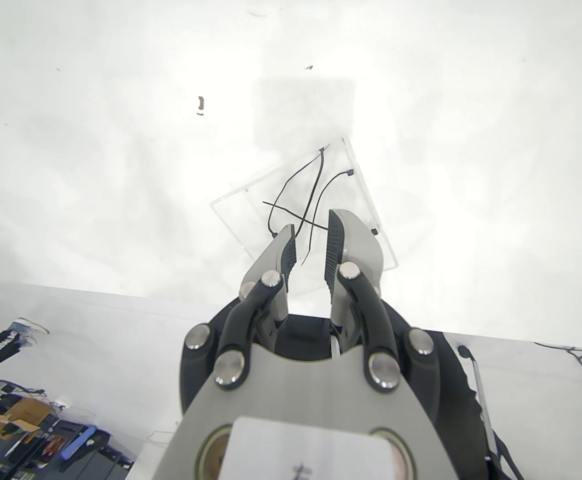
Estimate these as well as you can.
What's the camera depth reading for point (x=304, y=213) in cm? 17.0 centimeters
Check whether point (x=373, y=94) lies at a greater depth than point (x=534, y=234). no
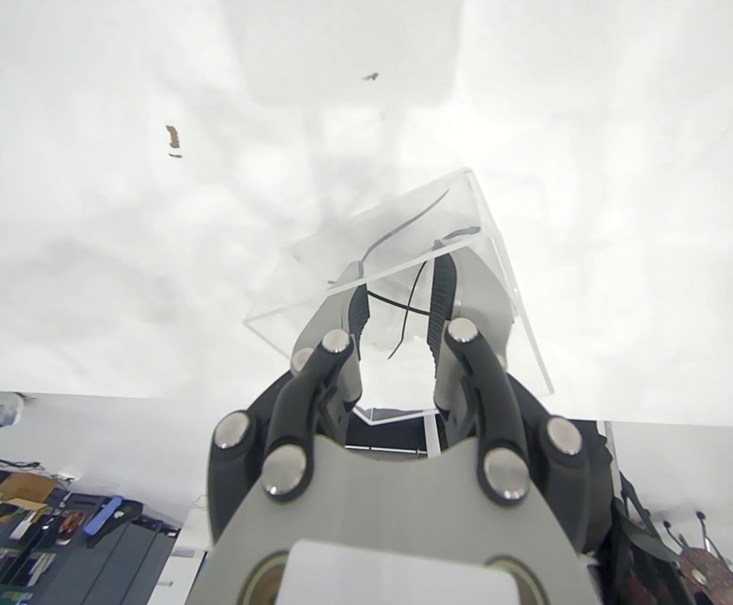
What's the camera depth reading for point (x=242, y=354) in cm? 21.5 centimeters
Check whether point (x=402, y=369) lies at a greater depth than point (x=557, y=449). yes
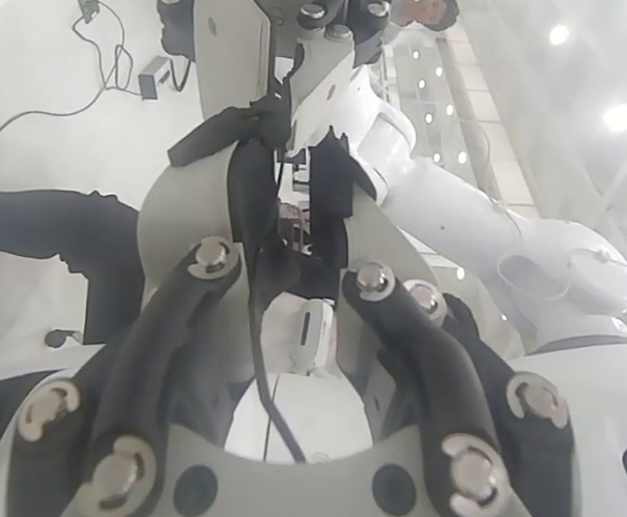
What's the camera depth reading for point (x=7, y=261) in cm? 132.9 centimeters
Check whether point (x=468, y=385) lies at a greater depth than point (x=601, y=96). no
